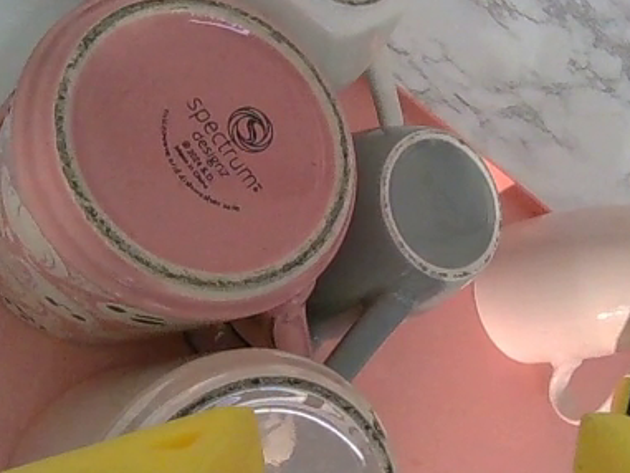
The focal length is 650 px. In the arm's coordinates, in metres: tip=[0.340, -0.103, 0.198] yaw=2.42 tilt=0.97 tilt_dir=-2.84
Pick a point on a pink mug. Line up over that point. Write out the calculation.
Pink mug: at (169, 191)
Where the gripper would land: (117, 423)
Error right in the picture ≈ -0.022 m, ignoring height (the point only appears right of the landing spot because of the viewpoint)
Error up in the picture ≈ 0.054 m
Picture right, in the arm's axes = (cos(yaw), sin(yaw)) = (cos(2.42), sin(2.42)) = (-0.751, 0.661)
Picture up, in the arm's axes = (-sin(yaw), cos(yaw)) = (-0.661, -0.751)
Move = error right * picture right + error up * picture up = -0.022 * (-0.751, 0.661) + 0.054 * (-0.661, -0.751) = (-0.019, -0.055) m
Target = tip + move = (0.340, -0.103) + (-0.019, -0.055) = (0.321, -0.158) m
Length of the move = sqrt((-0.019)^2 + (-0.055)^2) = 0.058 m
Already lined up (within 0.02 m)? 0.058 >= 0.02, so no
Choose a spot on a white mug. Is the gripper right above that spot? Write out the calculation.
White mug: at (584, 285)
Where the gripper would land: (117, 423)
Error right in the picture ≈ 0.179 m
Error up in the picture ≈ 0.064 m
Picture right, in the arm's axes = (cos(yaw), sin(yaw)) = (cos(2.42), sin(2.42)) = (-0.751, 0.661)
Picture up, in the arm's axes = (-sin(yaw), cos(yaw)) = (-0.661, -0.751)
Move = error right * picture right + error up * picture up = 0.179 * (-0.751, 0.661) + 0.064 * (-0.661, -0.751) = (-0.177, 0.070) m
Target = tip + move = (0.340, -0.103) + (-0.177, 0.070) = (0.163, -0.033) m
Length of the move = sqrt((-0.177)^2 + 0.070^2) = 0.190 m
Lined up (within 0.02 m)? 0.190 >= 0.02, so no
